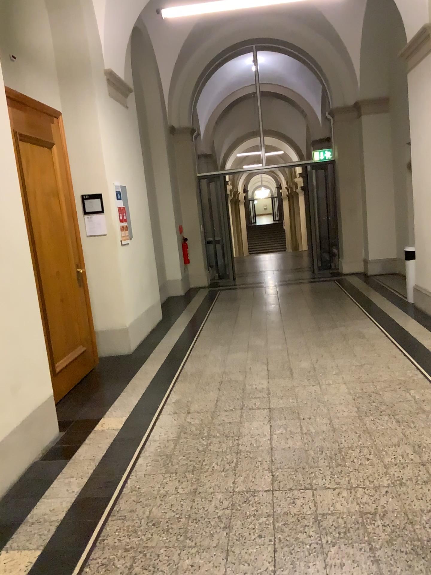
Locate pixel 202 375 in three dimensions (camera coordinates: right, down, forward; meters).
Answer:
(-0.11, 0.83, 4.24)

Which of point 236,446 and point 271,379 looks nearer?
point 236,446

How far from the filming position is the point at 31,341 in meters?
3.03

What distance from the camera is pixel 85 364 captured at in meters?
4.49

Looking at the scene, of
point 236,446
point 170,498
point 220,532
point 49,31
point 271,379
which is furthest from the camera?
point 49,31

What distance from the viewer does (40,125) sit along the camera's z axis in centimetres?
397

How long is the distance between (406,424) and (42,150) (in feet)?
11.4

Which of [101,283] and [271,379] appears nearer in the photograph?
[271,379]

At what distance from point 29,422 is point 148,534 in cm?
117

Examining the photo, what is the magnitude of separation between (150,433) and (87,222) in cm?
249

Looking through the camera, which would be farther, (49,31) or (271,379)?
(49,31)

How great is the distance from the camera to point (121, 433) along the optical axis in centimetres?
324

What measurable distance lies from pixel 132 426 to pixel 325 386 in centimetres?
149

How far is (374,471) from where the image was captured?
8.16 ft

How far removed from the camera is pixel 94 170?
16.2 ft

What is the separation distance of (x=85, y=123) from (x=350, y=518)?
4396 millimetres

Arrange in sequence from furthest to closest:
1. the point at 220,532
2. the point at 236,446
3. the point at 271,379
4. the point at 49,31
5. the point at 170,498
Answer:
the point at 49,31, the point at 271,379, the point at 236,446, the point at 170,498, the point at 220,532

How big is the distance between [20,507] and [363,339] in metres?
3.47

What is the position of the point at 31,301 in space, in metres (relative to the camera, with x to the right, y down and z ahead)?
(-1.16, 0.12, 3.01)

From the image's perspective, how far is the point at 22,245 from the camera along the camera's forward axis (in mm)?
3016

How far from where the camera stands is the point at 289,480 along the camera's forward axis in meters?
2.49

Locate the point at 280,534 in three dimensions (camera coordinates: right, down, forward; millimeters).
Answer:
(291, 1114, 2102)

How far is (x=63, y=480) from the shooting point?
2697 mm
